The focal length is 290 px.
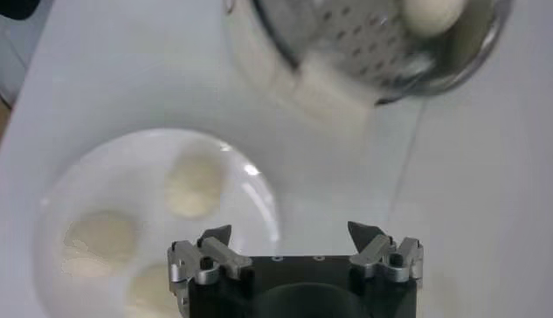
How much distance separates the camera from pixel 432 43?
36.4cm

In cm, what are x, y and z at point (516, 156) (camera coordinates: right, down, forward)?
(46.2, -0.4, 54.4)

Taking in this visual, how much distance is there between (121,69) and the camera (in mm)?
380

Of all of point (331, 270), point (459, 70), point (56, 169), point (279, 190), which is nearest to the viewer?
point (331, 270)

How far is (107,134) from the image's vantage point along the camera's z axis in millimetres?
378

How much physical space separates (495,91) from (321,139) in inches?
14.05

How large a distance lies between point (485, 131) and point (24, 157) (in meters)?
0.731

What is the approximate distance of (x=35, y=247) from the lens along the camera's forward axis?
13.79 inches

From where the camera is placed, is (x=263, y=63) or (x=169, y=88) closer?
(x=263, y=63)

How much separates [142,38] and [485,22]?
0.422 meters

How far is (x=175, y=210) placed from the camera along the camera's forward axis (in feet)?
1.348

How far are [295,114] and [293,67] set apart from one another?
0.194 metres

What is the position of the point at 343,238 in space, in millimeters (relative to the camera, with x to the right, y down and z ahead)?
(123, 145, 525)

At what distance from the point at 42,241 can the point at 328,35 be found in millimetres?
426

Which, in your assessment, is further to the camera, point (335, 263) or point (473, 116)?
point (473, 116)

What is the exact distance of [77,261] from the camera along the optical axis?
371 mm

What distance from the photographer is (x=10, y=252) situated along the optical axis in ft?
1.142

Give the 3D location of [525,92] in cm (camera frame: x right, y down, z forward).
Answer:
(46.7, -12.5, 53.3)

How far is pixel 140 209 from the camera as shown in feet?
1.295

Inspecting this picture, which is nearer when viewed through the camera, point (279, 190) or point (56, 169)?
point (56, 169)

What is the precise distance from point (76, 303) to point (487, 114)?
0.743 metres

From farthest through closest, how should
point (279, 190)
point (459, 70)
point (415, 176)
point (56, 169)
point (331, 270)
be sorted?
point (415, 176) → point (279, 190) → point (56, 169) → point (459, 70) → point (331, 270)

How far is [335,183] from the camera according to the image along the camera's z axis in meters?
0.510
